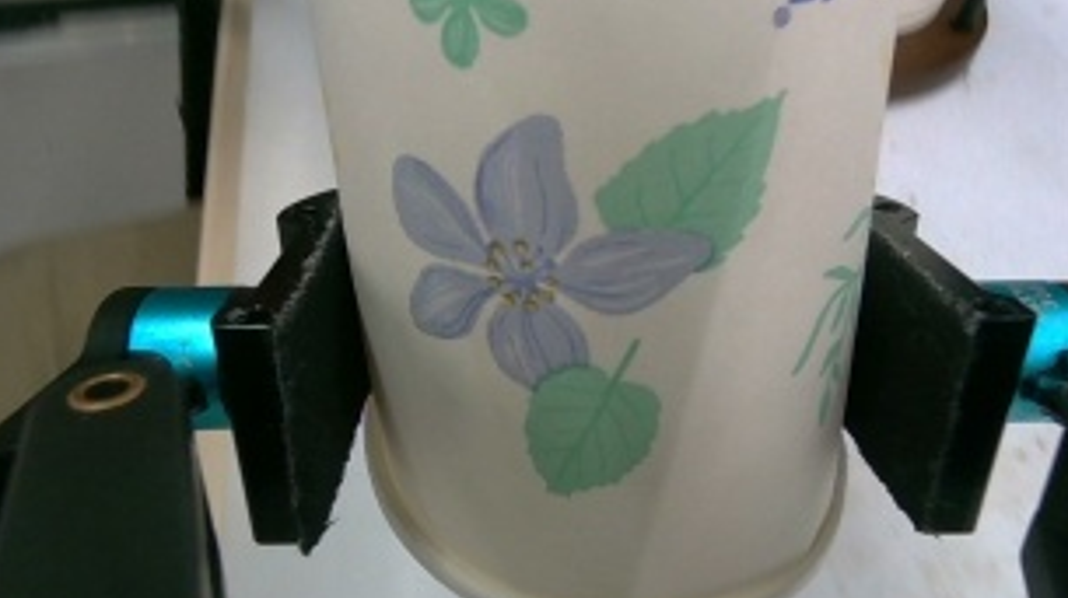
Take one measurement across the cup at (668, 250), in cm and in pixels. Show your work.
Real size: about 5.7 cm
Opposite edges: (348, 250), (866, 250)
Size in pixels = 866 - 348 = 518 px
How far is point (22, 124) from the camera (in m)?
1.27
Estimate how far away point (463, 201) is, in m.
0.07
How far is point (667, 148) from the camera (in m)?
0.07
